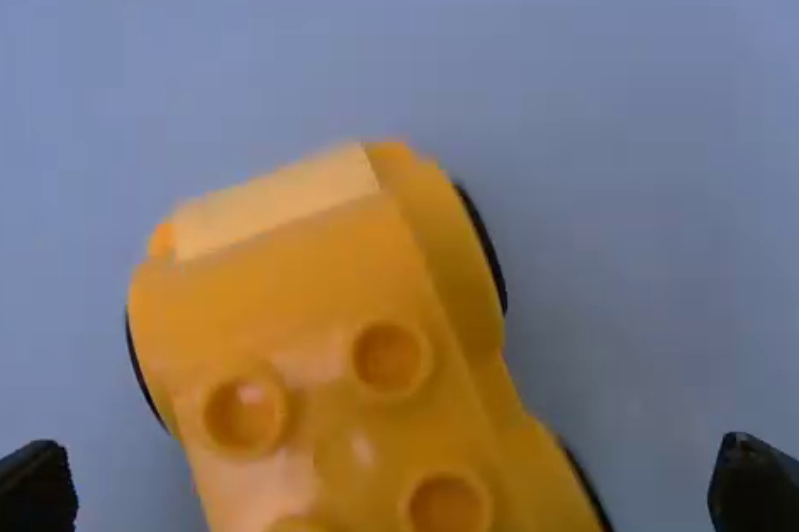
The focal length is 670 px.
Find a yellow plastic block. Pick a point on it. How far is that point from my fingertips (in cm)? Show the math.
Where the fingertips would meet: pixel (390, 475), depth ≈ 9.5 cm
Yellow plastic block: pixel (318, 321), depth ≈ 8.1 cm
Forward = object depth − fingertip depth = 8.1 − 9.5 = -1.4 cm
Right of the fingertips ≈ -0.9 cm
Down from the fingertips ≈ -2.4 cm
Distance = √(forward² + right² + down²) = √((-1.4)² + (-0.9)² + (-2.4)²) = 2.9 cm
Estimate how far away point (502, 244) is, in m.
0.137
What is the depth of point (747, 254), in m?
0.135
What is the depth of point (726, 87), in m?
0.144
